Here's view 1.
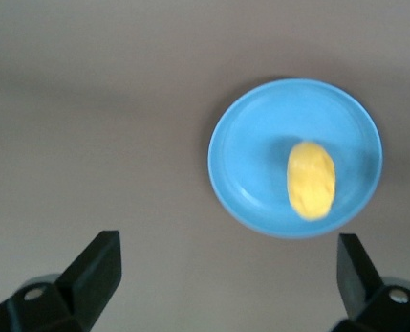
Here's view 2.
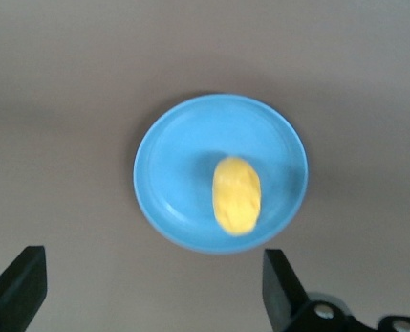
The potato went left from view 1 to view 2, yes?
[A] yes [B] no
[A] yes
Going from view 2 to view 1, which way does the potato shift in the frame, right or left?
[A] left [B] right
[B] right
